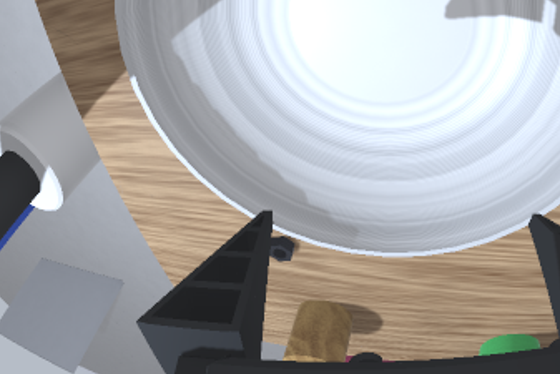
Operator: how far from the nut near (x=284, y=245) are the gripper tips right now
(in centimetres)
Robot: 16.3
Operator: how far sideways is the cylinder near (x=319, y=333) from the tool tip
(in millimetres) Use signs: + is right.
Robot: -26
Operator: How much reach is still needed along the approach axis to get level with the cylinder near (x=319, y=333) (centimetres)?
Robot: 8.6
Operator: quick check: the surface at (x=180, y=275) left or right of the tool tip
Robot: left
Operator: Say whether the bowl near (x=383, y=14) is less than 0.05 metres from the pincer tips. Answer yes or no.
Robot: No
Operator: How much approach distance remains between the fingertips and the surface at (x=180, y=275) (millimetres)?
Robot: 143
